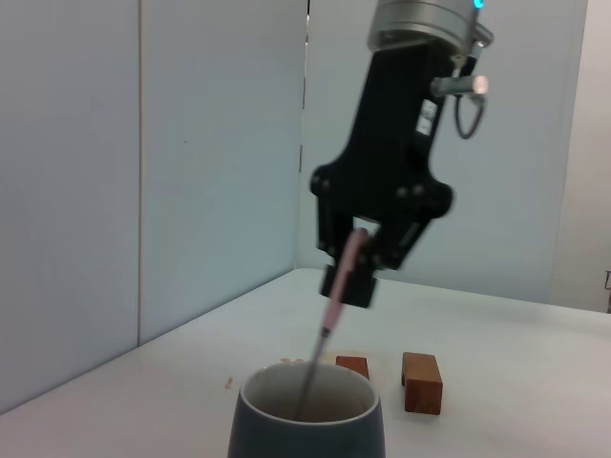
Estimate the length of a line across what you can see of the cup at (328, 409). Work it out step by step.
Actual size ≈ 7.9 cm
Endpoints: (235, 409), (381, 409)
Apparent size = 381 - 235 = 146 px
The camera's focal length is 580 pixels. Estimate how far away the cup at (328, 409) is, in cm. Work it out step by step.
Depth = focal length · actual size / apparent size = 580 · 7.9 / 146 = 31.4 cm
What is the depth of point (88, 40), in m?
0.508
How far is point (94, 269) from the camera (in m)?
0.545
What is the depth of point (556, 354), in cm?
64.4
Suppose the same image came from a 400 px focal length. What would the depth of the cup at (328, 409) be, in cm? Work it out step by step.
Depth = focal length · actual size / apparent size = 400 · 7.9 / 146 = 21.6 cm
